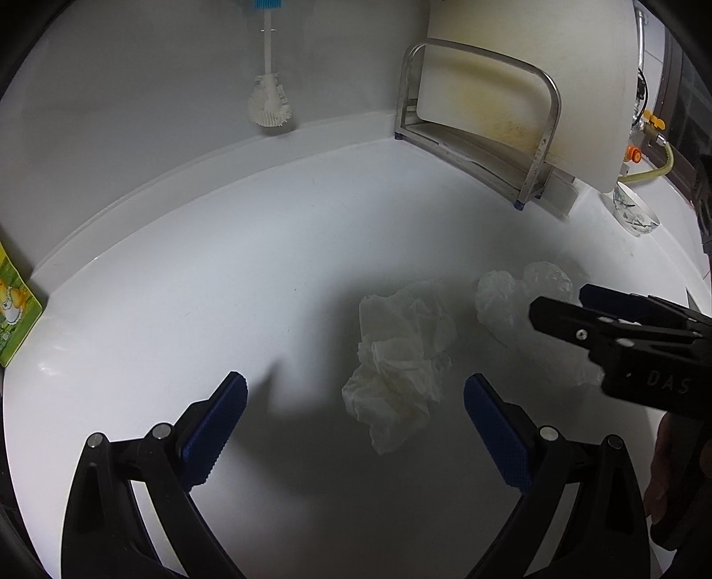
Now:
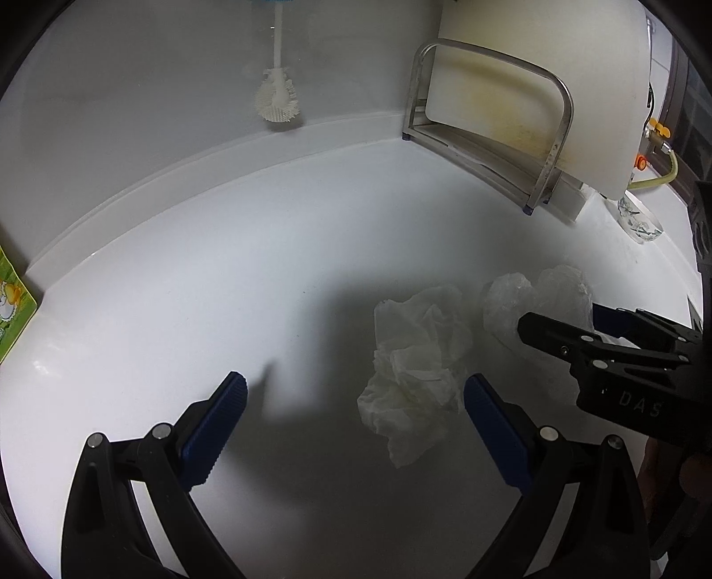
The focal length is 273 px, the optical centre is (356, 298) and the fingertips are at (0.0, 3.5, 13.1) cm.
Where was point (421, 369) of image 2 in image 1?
[402, 359]
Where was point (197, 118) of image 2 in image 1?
[193, 125]
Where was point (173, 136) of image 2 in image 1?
[171, 143]
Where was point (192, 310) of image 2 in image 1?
[190, 309]
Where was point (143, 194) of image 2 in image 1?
[144, 199]
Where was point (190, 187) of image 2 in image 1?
[188, 191]
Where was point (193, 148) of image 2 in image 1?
[190, 154]
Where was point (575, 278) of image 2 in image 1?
[555, 274]
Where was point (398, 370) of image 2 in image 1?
[378, 360]
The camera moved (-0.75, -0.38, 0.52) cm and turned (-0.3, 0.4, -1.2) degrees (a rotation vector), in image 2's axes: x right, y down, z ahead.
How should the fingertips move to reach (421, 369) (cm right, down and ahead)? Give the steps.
In image 1: (402, 359)
Lens distortion: too large to triangulate
Depth ≈ 11.7 cm
Right of the camera ≈ 2.9 cm
Down from the camera ≈ 3.2 cm
Offset = (right, down, depth) − fingertips = (2.9, 3.2, 11.7) − (0.0, 3.5, 13.1) = (2.9, -0.3, -1.4) cm
If I closed now, would that point be between the fingertips? maybe
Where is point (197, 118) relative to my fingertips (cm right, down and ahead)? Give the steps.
In image 1: (193, 125)
Lens distortion: too large to triangulate
Depth ≈ 18.6 cm
Right of the camera ≈ -15.2 cm
Down from the camera ≈ -17.3 cm
Offset = (right, down, depth) − fingertips = (-15.2, -17.3, 18.6) − (0.0, 3.5, 13.1) = (-15.2, -20.8, 5.5) cm
If I closed now, would that point be between the fingertips? no
